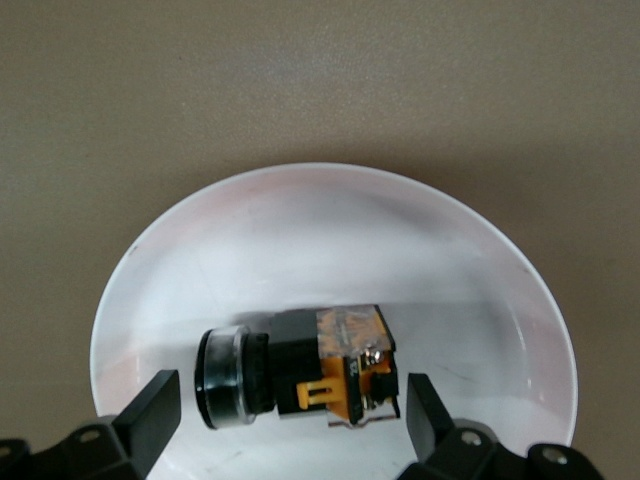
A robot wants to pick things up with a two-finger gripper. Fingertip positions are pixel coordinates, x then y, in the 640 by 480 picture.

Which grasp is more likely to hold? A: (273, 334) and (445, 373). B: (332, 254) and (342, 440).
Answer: B

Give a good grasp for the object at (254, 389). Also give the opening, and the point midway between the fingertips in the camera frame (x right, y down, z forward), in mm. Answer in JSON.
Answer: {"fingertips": [[282, 264], [305, 424]], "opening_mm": 69, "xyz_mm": [-11, 42, 152]}

